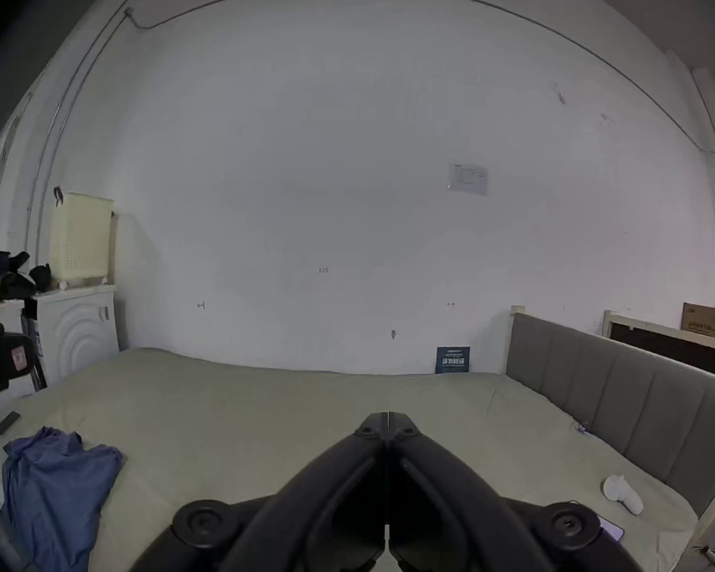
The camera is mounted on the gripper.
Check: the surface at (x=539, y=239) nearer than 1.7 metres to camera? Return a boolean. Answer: true
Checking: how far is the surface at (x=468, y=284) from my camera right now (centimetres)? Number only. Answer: 119.4
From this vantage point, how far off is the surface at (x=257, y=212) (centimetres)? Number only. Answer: 120.0
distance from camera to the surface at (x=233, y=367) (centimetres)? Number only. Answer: 114.4
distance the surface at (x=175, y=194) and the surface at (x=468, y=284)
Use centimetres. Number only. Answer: 163.0
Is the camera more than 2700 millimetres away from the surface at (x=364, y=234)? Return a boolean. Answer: false
